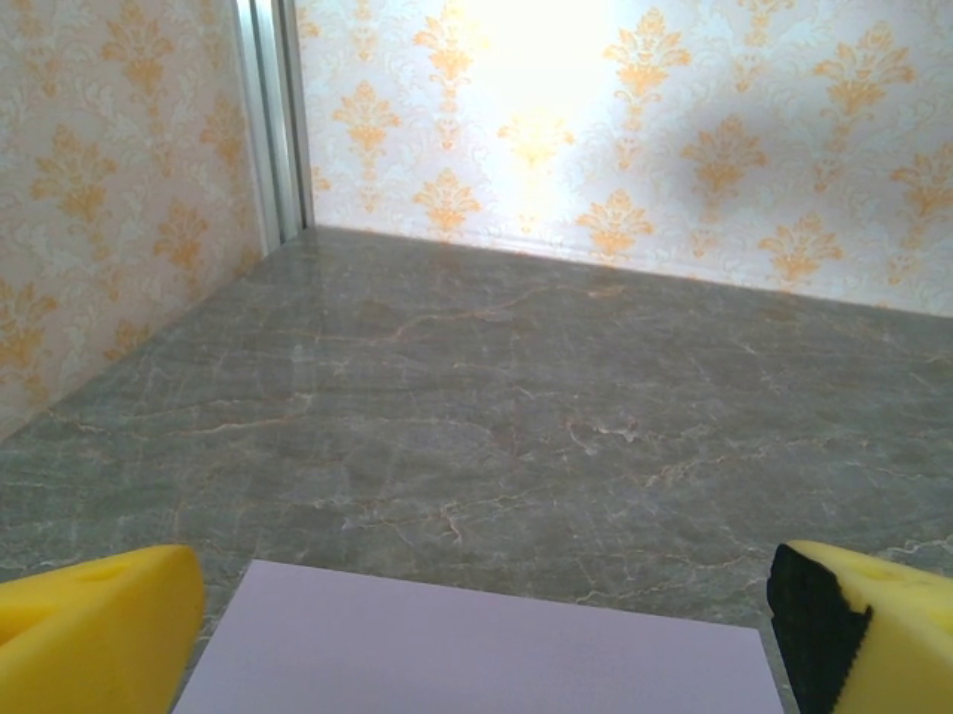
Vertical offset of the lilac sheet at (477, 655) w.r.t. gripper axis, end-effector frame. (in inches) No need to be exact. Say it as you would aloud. down: four inches
